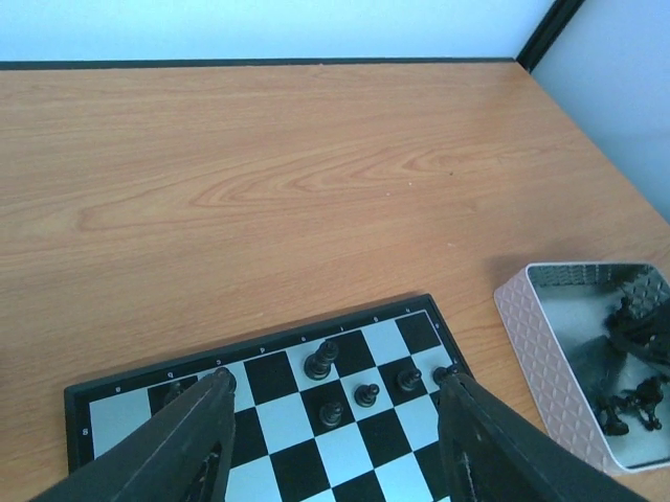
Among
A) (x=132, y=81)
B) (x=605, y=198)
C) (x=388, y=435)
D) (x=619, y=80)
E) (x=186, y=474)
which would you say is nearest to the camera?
(x=186, y=474)

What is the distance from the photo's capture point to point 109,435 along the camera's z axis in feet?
0.796

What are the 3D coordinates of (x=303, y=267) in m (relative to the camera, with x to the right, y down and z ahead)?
(-0.025, 0.013, 0.363)

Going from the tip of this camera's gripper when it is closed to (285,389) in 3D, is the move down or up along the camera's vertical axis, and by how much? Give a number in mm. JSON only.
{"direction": "down", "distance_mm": 61}

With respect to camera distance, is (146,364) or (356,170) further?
(356,170)

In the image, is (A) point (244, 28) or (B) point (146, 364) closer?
(B) point (146, 364)

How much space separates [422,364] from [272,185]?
219 millimetres

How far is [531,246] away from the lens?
1.494 feet

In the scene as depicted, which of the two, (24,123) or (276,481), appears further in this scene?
(24,123)

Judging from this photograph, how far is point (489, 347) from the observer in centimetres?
36.7

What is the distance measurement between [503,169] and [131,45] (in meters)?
0.470

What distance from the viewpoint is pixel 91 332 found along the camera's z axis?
0.943 feet

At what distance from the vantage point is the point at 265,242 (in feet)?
1.206

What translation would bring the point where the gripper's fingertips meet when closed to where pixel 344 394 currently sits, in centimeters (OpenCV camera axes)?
(0.8, 6.7, 19.8)

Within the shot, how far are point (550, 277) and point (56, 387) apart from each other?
1.403 ft

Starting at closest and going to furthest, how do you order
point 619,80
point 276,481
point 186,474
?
point 186,474 < point 276,481 < point 619,80

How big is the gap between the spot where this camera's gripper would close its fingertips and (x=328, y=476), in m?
0.199

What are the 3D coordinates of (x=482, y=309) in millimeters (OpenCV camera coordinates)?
(143, 54, 390)

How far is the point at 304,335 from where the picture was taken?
12.22 inches

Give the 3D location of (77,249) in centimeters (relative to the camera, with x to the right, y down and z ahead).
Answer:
(-19.9, -0.2, 31.9)

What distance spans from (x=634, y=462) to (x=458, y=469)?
0.363 metres

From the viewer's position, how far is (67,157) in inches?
14.27

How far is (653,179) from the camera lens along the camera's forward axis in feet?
2.015

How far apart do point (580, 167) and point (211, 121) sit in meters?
0.496

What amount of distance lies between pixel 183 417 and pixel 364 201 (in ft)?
1.213

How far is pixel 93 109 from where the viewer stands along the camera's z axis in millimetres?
401

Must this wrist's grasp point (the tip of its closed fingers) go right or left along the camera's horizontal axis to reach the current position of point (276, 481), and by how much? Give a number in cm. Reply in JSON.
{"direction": "left", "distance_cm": 3.5}
